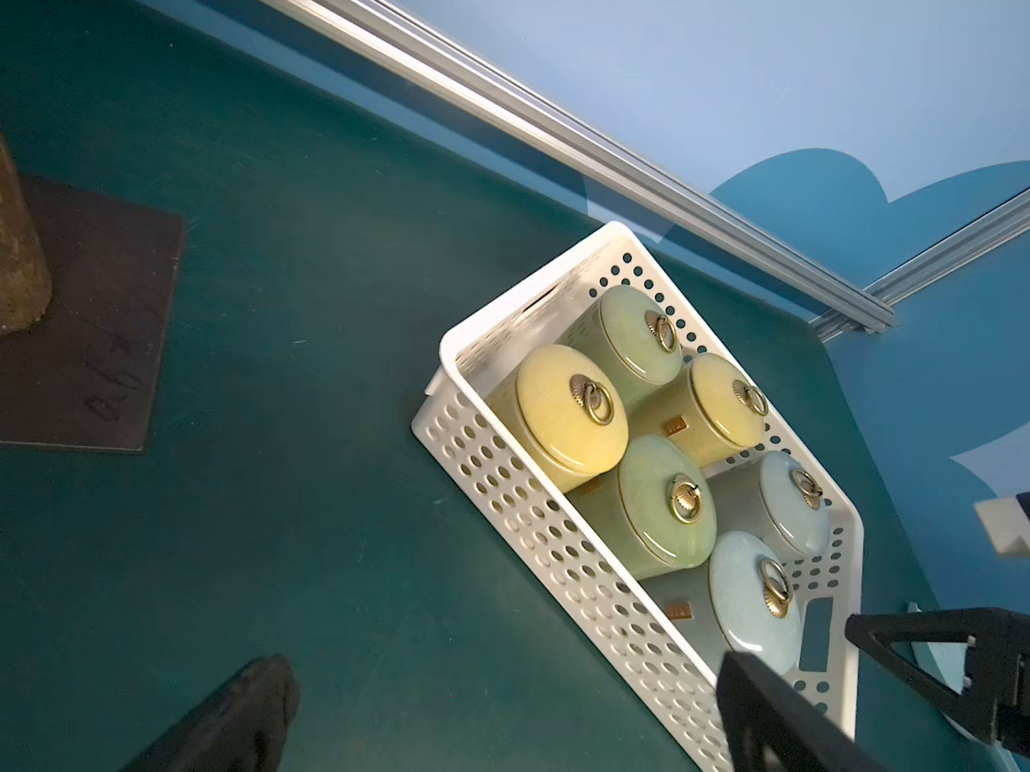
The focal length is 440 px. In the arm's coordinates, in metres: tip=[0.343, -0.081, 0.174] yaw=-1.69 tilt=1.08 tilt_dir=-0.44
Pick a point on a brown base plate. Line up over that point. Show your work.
Brown base plate: at (57, 386)
Spot straight below the gripper: (343, 676)
Gap right in the image ≈ -0.145 m
Gap up in the image ≈ 0.108 m
Image right, in the arm's axes = (cos(yaw), sin(yaw)) = (cos(-1.69), sin(-1.69)) = (-0.119, -0.993)
Image up, in the arm's axes = (-sin(yaw), cos(yaw)) = (0.993, -0.119)
Move = gap right × image right + gap up × image up = -0.145 × (-0.119, -0.993) + 0.108 × (0.993, -0.119) = (0.124, 0.131) m
New position = tip + move = (0.343, -0.081) + (0.124, 0.131) = (0.467, 0.050) m
Distance to move = √(0.124² + 0.131²) = 0.180 m
Already lined up (within 0.02 m)? 0.180 ≥ 0.02, so no
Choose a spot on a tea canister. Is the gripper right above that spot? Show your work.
Tea canister: at (623, 334)
Spot straight below the gripper: (343, 676)
Gap right in the image ≈ 0.131 m
Gap up in the image ≈ 0.185 m
Image right, in the arm's axes = (cos(yaw), sin(yaw)) = (cos(-1.69), sin(-1.69)) = (-0.119, -0.993)
Image up, in the arm's axes = (-sin(yaw), cos(yaw)) = (0.993, -0.119)
Move = gap right × image right + gap up × image up = 0.131 × (-0.119, -0.993) + 0.185 × (0.993, -0.119) = (0.168, -0.152) m
New position = tip + move = (0.343, -0.081) + (0.168, -0.152) = (0.511, -0.233) m
Distance to move = √(0.168² + (-0.152)²) = 0.227 m
Lined up (within 0.02 m)? 0.227 ≥ 0.02, so no
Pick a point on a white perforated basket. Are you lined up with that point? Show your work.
White perforated basket: at (641, 633)
Spot straight below the gripper: (343, 676)
Gap right in the image ≈ 0.153 m
Gap up in the image ≈ 0.020 m
Image right, in the arm's axes = (cos(yaw), sin(yaw)) = (cos(-1.69), sin(-1.69)) = (-0.119, -0.993)
Image up, in the arm's axes = (-sin(yaw), cos(yaw)) = (0.993, -0.119)
Move = gap right × image right + gap up × image up = 0.153 × (-0.119, -0.993) + 0.020 × (0.993, -0.119) = (0.002, -0.154) m
New position = tip + move = (0.343, -0.081) + (0.002, -0.154) = (0.345, -0.235) m
Distance to move = √(0.002² + (-0.154)²) = 0.154 m
Lined up (within 0.02 m)? 0.154 ≥ 0.02, so no
